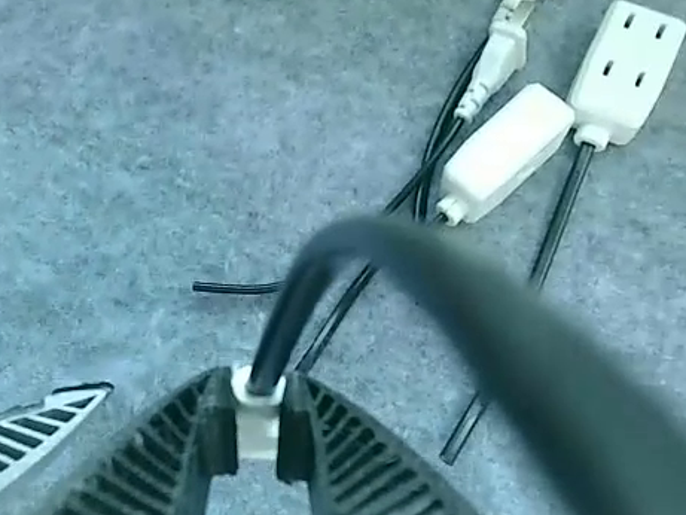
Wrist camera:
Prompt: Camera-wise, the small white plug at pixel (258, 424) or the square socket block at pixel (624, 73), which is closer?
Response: the small white plug

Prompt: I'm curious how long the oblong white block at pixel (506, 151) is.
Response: around 6cm

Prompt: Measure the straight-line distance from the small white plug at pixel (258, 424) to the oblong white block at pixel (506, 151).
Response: around 15cm

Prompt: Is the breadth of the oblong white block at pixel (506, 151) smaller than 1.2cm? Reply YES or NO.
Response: NO

